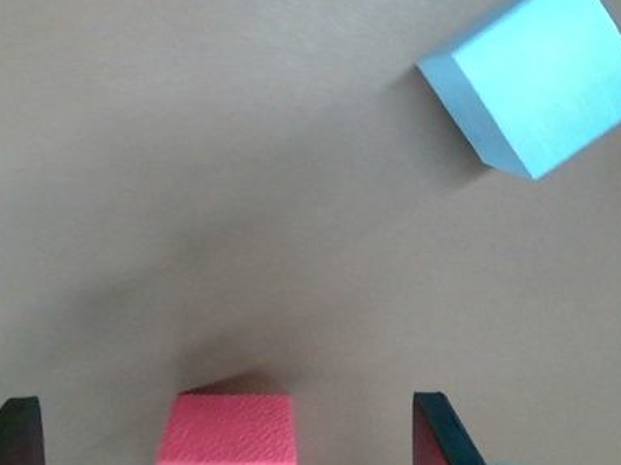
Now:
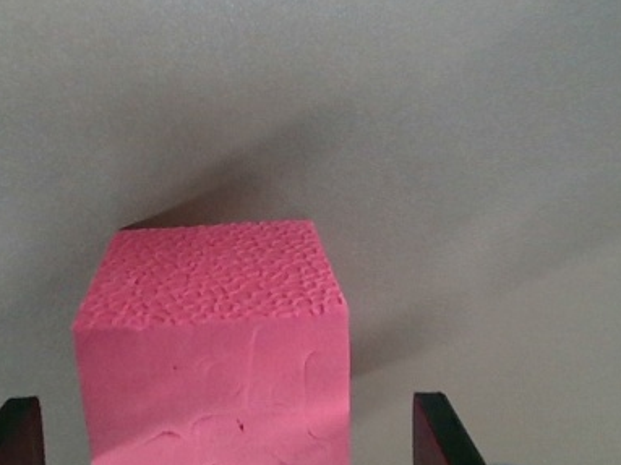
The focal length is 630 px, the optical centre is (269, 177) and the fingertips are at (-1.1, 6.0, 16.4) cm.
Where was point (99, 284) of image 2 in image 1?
[168, 434]
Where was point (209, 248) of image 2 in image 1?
[229, 413]
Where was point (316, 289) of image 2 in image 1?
[283, 446]
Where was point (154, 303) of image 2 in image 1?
[197, 449]
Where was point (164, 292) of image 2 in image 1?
[203, 442]
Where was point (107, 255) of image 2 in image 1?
[172, 412]
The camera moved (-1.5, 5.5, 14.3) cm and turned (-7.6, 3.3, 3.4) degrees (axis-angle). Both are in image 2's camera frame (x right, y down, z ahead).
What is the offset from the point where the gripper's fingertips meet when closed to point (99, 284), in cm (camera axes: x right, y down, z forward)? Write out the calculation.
In image 1: (168, 434)
Lens distortion: small
Corrected for the turn = (168, 434) rotated by (7.6, -3.3, -3.4) degrees = (148, 349)
Shift in y = 349 - 284 = 65 px
Pixels from centre = 349 - 177 = 172 px
Depth = (focal length * move down - pixels from centre * move ahead) / shift = (630 * 5.5 - 172 * 14.3) / 65 = (3465 - 2459.6) / 65 = 1005.4 / 65 = 15.5 cm
Right of the camera = (x - centre x) * depth / focal length = (99 - 269) * 15.5 / 630 = -4.2 cm
Down from the camera = (y - centre y) * depth / focal length = (284 - 177) * 15.5 / 630 = 2.6 cm
Offset = (right, down, depth) - fingertips = (-4.2, 2.6, 15.5) - (-1.1, 6.0, 16.4) = (-3.1, -3.4, -0.9) cm
Would the fingertips close on that exact spot? no
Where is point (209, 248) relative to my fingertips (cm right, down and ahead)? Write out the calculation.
In image 1: (229, 413)
Lens distortion: small
Corrected for the turn = (229, 413) rotated by (7.6, -3.3, -3.4) degrees = (206, 325)
Shift in y = 325 - 248 = 77 px
Pixels from centre = 325 - 177 = 148 px
Depth = (focal length * move down - pixels from centre * move ahead) / shift = (630 * 5.5 - 148 * 14.3) / 77 = (3465 - 2116.4) / 77 = 1348.6 / 77 = 17.5 cm
Right of the camera = (x - centre x) * depth / focal length = (209 - 269) * 17.5 / 630 = -1.7 cm
Down from the camera = (y - centre y) * depth / focal length = (248 - 177) * 17.5 / 630 = 2.0 cm
Offset = (right, down, depth) - fingertips = (-1.7, 2.0, 17.5) - (-1.1, 6.0, 16.4) = (-0.6, -4.0, 1.1) cm
Would the fingertips close on that exact spot? no
